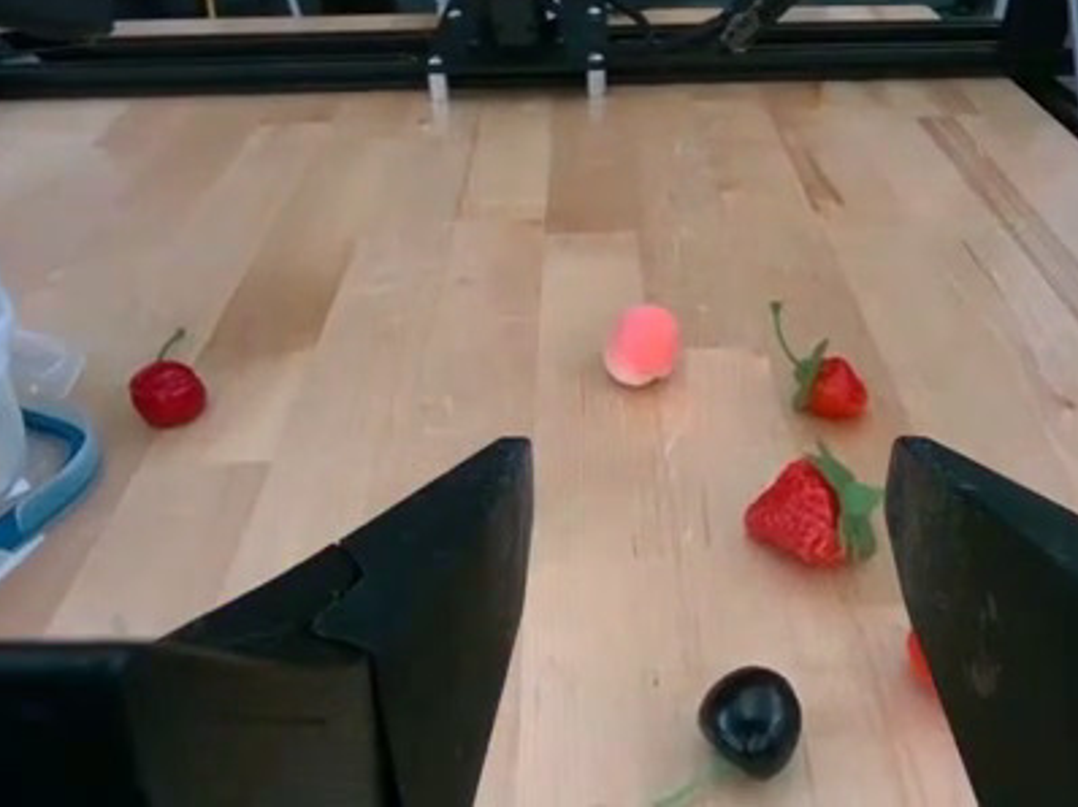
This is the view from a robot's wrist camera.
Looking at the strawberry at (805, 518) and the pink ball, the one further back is the pink ball.
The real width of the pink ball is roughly 1.1 inches.
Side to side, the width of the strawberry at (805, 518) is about 1.4 inches.
